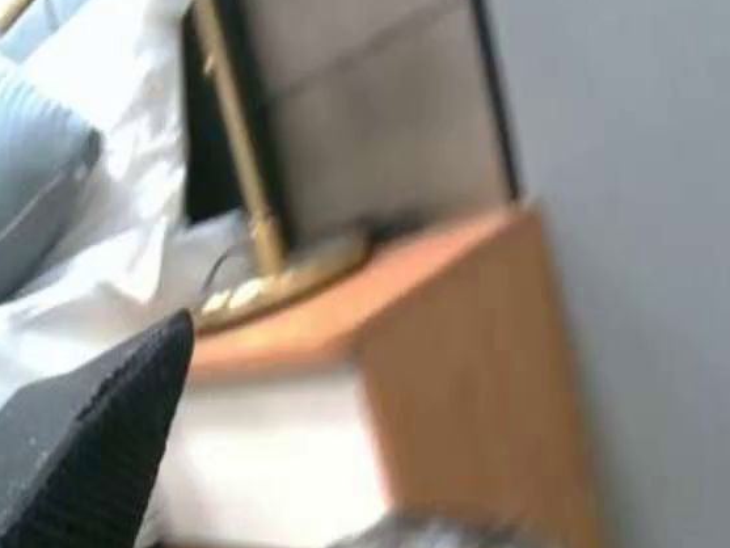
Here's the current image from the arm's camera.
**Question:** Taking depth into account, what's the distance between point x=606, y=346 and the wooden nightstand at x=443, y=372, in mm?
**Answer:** 247 mm

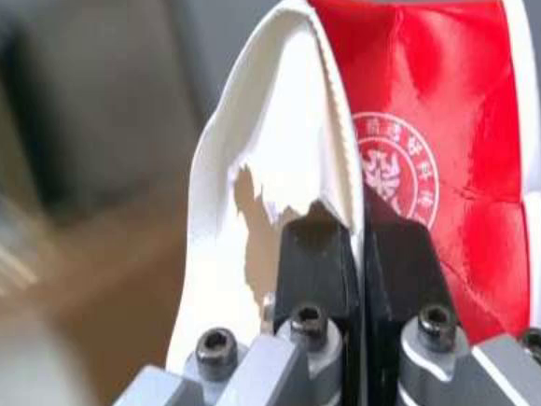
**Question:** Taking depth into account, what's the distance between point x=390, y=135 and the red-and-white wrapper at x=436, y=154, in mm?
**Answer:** 16 mm

